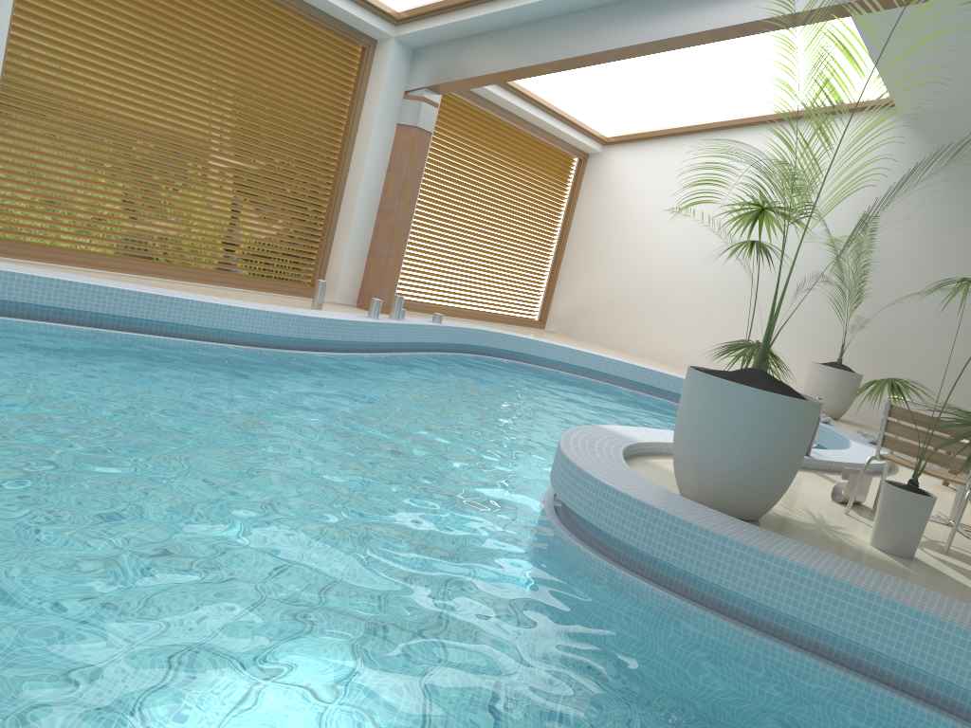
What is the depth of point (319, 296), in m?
8.423
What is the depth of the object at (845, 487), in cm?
520.3
